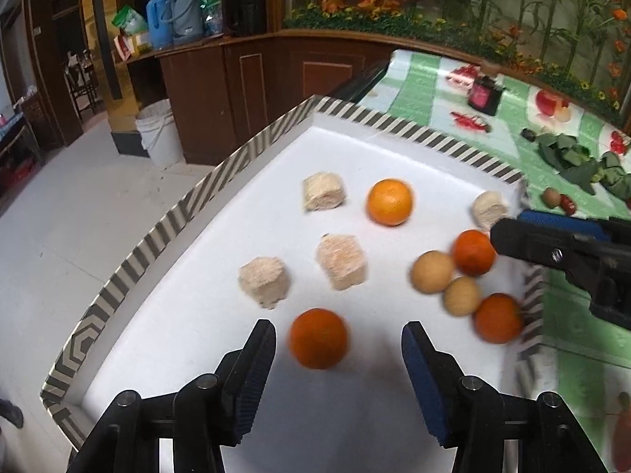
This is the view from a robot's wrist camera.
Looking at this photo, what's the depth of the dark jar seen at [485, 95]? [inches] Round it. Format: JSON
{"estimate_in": 15}
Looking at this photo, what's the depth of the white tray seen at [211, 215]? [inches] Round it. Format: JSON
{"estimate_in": 7}
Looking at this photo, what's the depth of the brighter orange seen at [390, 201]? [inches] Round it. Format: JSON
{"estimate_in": 7}
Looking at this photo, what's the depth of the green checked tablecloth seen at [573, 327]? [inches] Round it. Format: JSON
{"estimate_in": 7}
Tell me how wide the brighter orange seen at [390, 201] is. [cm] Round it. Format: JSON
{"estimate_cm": 3}
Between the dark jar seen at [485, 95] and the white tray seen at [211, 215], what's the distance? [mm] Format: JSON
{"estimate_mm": 455}
